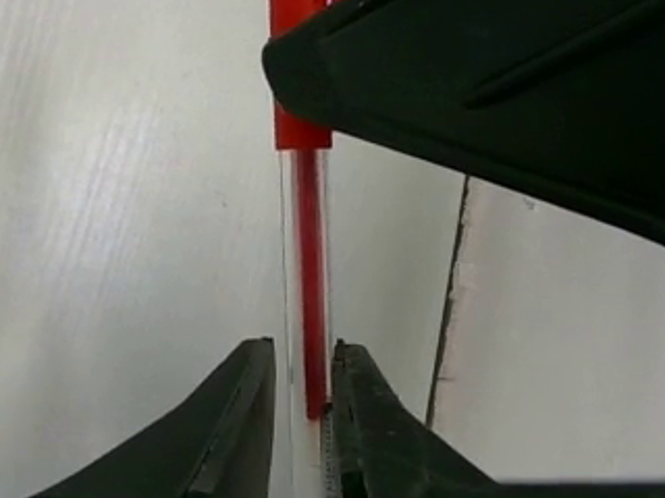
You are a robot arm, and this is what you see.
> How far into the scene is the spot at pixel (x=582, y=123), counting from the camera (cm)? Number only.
11.6
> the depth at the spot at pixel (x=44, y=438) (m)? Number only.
0.245
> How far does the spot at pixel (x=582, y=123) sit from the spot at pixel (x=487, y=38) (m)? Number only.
0.019
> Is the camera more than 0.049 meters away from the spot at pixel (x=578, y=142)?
yes
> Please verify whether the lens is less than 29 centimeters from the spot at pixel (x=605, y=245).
no
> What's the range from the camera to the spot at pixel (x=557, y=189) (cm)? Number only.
11.8
